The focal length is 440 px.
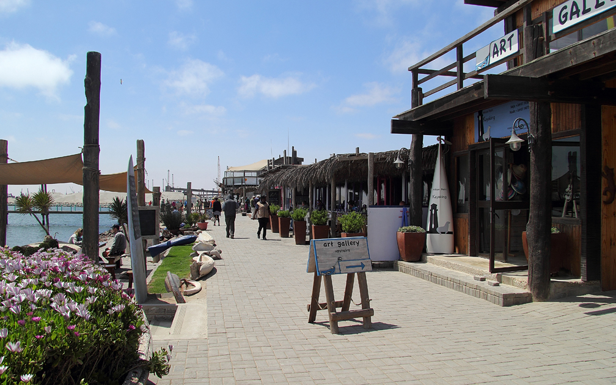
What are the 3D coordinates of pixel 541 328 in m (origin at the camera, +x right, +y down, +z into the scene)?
(2.66, 1.55, 4.96)

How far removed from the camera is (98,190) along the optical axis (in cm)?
655

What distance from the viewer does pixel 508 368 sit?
3844 mm

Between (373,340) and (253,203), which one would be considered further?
(253,203)

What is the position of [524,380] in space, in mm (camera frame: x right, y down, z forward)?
(1783, 1547, 3582)

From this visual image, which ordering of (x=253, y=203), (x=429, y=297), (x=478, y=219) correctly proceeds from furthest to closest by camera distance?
(x=253, y=203)
(x=478, y=219)
(x=429, y=297)

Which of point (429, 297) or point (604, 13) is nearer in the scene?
point (604, 13)

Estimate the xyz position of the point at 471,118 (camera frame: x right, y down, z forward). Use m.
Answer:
(3.36, -1.53, 8.94)

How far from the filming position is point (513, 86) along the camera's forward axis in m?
5.72

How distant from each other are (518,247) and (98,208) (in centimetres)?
763

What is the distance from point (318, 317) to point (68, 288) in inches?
128

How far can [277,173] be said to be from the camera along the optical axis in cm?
1941

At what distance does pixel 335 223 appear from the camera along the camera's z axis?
1396 centimetres

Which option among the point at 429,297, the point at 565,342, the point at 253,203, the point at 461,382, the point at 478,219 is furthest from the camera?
the point at 253,203

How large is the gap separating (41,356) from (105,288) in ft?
4.31

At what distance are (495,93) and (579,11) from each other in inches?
53.7

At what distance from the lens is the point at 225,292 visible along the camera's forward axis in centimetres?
705

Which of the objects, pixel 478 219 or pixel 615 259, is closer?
pixel 615 259

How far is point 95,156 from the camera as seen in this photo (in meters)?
6.41

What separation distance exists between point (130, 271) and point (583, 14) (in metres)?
8.59

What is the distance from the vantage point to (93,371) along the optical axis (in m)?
2.69

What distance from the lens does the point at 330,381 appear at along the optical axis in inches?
141

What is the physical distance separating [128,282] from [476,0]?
29.4ft
